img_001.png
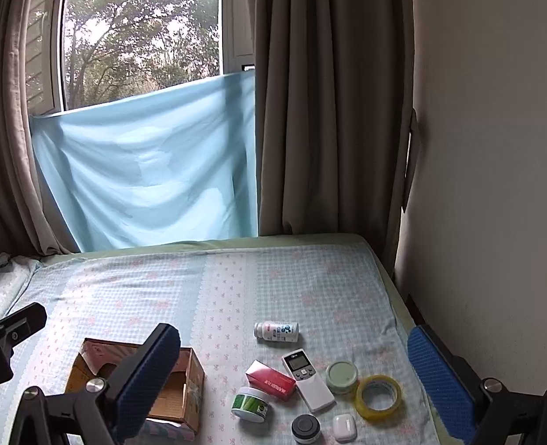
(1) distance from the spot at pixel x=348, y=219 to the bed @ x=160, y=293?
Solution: 29.9 in
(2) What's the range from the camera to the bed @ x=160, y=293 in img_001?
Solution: 31.9 in
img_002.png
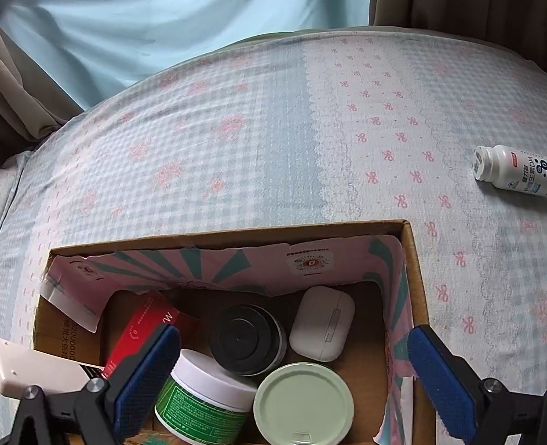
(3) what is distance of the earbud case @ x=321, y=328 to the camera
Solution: 7.7 in
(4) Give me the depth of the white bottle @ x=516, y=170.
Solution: 7.7 in
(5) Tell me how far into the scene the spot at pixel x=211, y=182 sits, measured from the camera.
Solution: 12.6 in
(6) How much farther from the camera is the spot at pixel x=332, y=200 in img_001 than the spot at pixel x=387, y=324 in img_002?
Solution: 33.3 in
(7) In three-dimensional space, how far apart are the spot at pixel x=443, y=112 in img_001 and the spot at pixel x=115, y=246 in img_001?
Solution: 63.4 in
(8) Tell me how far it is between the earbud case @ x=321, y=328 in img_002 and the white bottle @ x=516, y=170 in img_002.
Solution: 10.1 in
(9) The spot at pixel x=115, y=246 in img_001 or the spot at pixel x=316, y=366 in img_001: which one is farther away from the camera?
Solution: the spot at pixel x=115, y=246 in img_001
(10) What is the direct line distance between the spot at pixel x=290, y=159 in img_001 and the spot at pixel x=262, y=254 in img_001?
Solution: 13.8 in
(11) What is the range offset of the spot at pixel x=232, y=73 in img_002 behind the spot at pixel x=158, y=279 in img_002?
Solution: 8.5 in
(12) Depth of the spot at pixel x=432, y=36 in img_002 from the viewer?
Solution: 15.6 in
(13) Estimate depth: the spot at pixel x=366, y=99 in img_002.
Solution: 13.1 in
